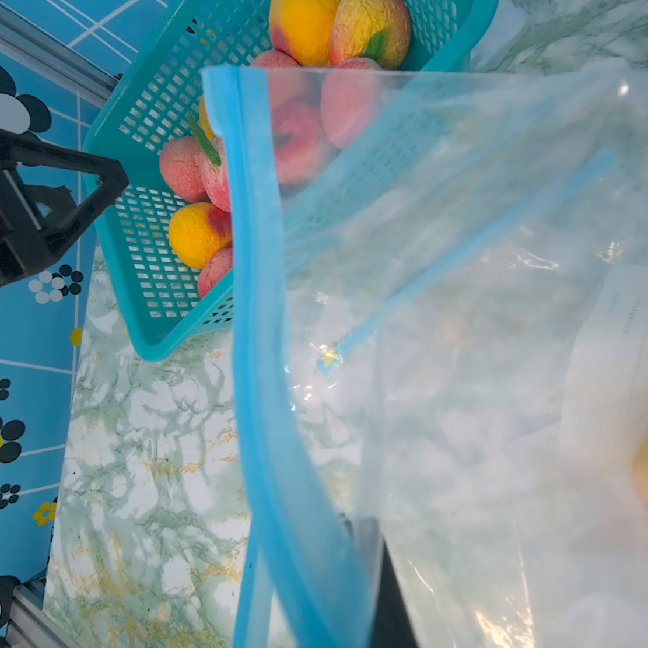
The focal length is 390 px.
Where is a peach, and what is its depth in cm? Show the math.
Pixel: (374, 17)
Edge pixels: (333, 22), (410, 27)
Size in pixels = √((410 - 333)² + (27 - 22)²) = 77 px
Actual size ≈ 6.1 cm
Depth = focal length × actual size / size in pixels = 390 × 6.1 / 77 = 30.9 cm
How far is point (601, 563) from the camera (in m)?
0.240
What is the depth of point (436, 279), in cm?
30.6
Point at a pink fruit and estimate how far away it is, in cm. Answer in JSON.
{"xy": [179, 163], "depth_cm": 41.2}
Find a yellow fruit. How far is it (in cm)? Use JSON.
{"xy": [307, 46], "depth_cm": 34.6}
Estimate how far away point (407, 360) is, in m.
0.309
